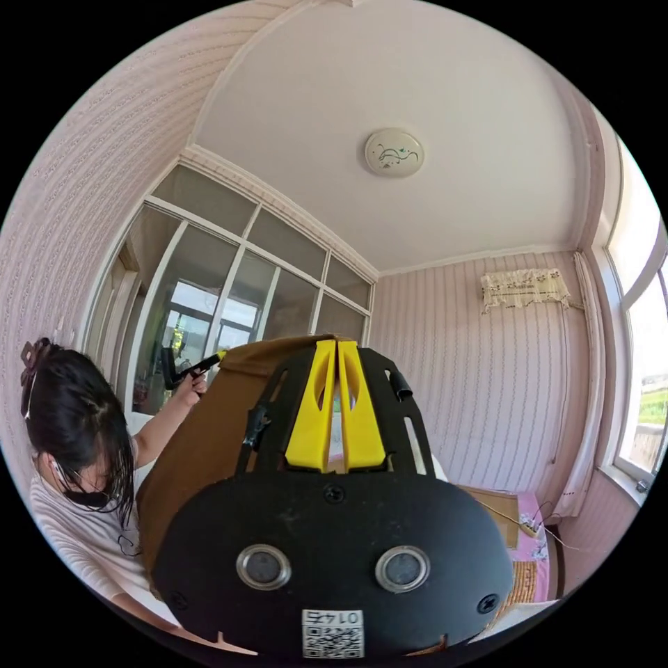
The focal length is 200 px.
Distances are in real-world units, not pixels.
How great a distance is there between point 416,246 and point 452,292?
712 mm

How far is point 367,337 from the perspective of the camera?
2.81 metres

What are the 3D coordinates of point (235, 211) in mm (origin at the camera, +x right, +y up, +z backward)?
(-928, 1244, -1550)

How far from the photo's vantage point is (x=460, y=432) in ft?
5.39

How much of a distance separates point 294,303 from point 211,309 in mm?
881

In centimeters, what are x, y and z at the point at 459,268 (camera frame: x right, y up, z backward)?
(158.4, 86.5, -202.1)

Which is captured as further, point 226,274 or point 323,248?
point 323,248

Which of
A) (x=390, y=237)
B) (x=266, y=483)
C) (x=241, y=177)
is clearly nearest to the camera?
(x=266, y=483)

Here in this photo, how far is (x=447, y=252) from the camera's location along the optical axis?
2054mm

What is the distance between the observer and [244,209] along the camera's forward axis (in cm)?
160.5

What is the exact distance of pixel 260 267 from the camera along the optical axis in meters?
1.79

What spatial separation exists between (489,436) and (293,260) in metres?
2.75

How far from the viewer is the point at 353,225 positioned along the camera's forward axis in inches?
81.72

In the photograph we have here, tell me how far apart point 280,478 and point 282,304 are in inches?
81.03

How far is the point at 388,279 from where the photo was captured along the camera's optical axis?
109.52 inches

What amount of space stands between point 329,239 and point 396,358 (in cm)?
171.7

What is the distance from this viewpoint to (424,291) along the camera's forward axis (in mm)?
2341

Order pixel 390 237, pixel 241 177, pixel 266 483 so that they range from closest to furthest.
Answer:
1. pixel 266 483
2. pixel 241 177
3. pixel 390 237

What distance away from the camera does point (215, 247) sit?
149.6 centimetres

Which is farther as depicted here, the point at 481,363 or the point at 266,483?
the point at 481,363

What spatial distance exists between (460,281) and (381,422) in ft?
8.44

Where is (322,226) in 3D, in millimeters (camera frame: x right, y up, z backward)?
(-97, 1366, -2155)
